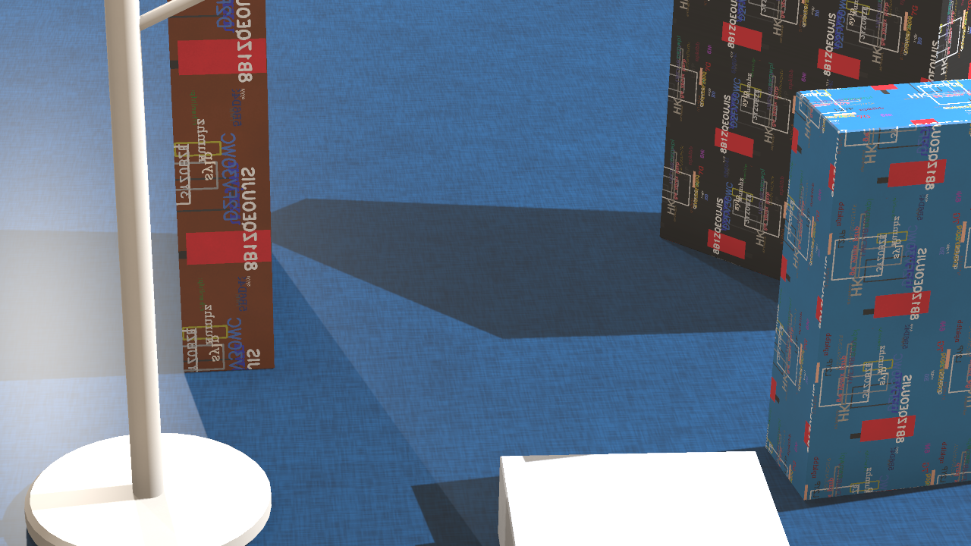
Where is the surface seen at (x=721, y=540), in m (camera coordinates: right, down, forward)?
(0.115, 0.130, 1.057)

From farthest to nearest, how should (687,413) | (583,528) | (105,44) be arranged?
(105,44)
(687,413)
(583,528)

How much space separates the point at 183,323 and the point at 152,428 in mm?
166

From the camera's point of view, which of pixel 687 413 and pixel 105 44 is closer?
pixel 687 413

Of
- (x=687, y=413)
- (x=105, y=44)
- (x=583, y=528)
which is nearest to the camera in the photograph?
(x=583, y=528)

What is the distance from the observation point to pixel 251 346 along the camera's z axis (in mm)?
1300

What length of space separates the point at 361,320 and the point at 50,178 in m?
0.32

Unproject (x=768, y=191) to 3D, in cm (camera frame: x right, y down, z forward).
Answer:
(18.4, -5.3, 141.6)

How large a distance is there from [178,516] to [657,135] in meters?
0.65

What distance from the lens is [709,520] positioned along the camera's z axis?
1.07 m

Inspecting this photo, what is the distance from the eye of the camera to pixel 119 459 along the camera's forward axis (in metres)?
1.18

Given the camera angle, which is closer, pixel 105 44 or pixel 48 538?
pixel 48 538

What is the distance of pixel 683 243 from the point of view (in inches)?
58.22

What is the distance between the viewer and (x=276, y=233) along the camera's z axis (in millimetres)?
1485

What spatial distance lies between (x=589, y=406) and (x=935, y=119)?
284mm

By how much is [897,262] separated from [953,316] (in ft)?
0.16

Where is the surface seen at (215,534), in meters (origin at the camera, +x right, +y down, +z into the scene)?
(-0.139, 0.134, 1.116)

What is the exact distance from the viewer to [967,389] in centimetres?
117.8

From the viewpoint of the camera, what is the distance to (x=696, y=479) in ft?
3.64

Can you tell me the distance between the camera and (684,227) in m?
1.47

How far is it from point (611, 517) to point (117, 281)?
1.534ft

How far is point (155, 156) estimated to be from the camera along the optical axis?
5.263ft
